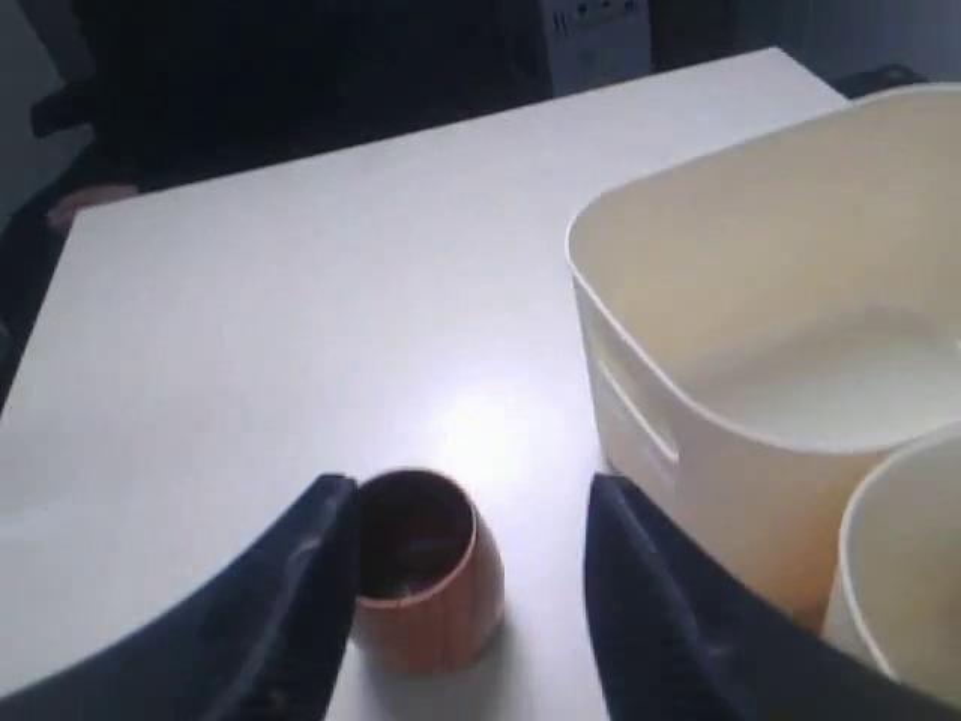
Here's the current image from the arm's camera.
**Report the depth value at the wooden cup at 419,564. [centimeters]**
Roughly 36 centimeters

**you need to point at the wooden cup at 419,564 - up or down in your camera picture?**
Down

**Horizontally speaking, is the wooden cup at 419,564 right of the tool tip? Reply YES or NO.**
NO

